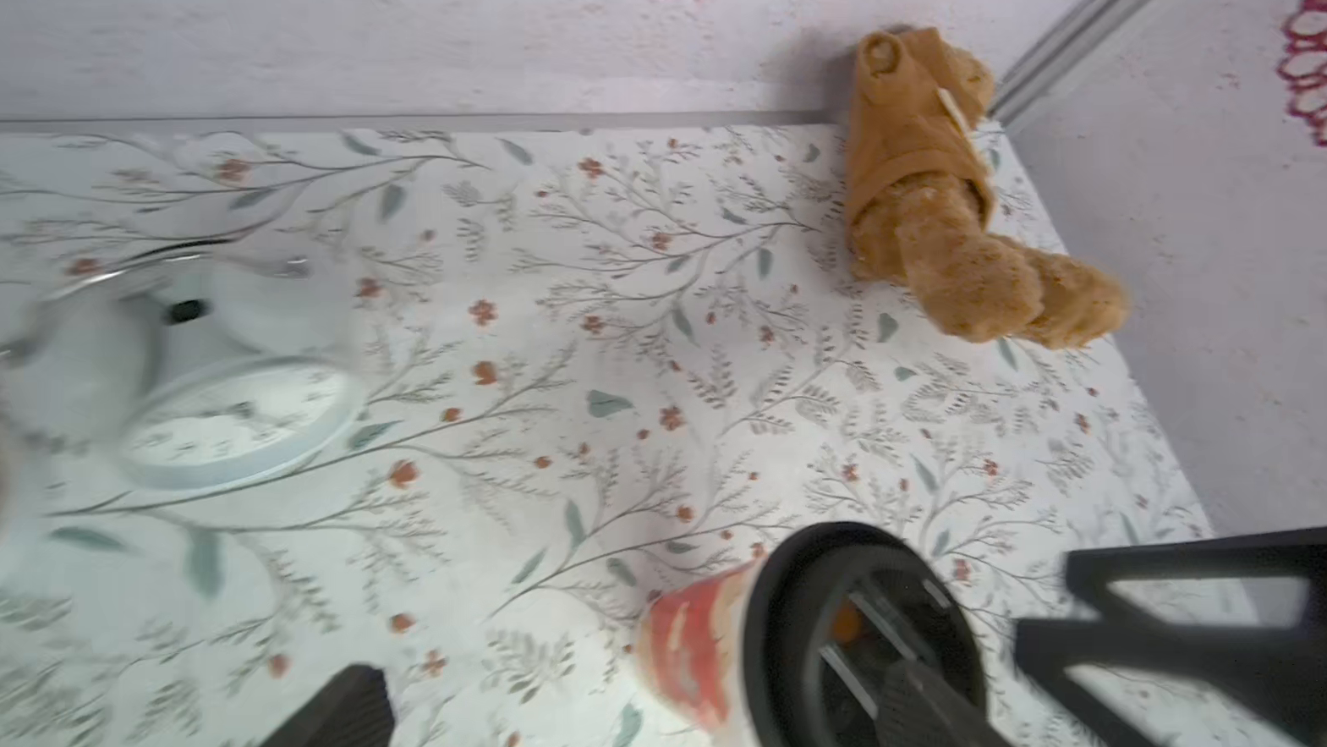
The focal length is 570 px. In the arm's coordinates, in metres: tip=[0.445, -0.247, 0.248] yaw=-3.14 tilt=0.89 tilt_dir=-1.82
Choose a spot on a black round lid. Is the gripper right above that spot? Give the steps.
Black round lid: at (852, 606)
Going straight down, the gripper lands at: (517, 641)
Error right in the picture ≈ 0.085 m
Error up in the picture ≈ 0.014 m
Picture right, in the arm's axes = (cos(yaw), sin(yaw)) = (cos(-3.14), sin(-3.14)) = (-1.000, -0.002)
Picture up, in the arm's axes = (-sin(yaw), cos(yaw)) = (0.002, -1.000)
Move = error right × picture right + error up × picture up = 0.085 × (-1.000, -0.002) + 0.014 × (0.002, -1.000) = (-0.085, -0.014) m
Target = tip + move = (0.445, -0.247) + (-0.085, -0.014) = (0.360, -0.261) m
Distance to move = √((-0.085)² + (-0.014)²) = 0.086 m
Lined up (within 0.02 m)? 0.086 ≥ 0.02, so no
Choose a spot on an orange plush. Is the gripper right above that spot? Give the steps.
Orange plush: at (994, 288)
Going straight down, the gripper lands at: (517, 641)
Error right in the picture ≈ 0.272 m
Error up in the picture ≈ 0.192 m
Picture right, in the arm's axes = (cos(yaw), sin(yaw)) = (cos(-3.14), sin(-3.14)) = (-1.000, -0.002)
Picture up, in the arm's axes = (-sin(yaw), cos(yaw)) = (0.002, -1.000)
Move = error right × picture right + error up × picture up = 0.272 × (-1.000, -0.002) + 0.192 × (0.002, -1.000) = (-0.272, -0.193) m
Target = tip + move = (0.445, -0.247) + (-0.272, -0.193) = (0.173, -0.440) m
Distance to move = √((-0.272)² + (-0.193)²) = 0.334 m
Lined up (within 0.02 m)? 0.334 ≥ 0.02, so no
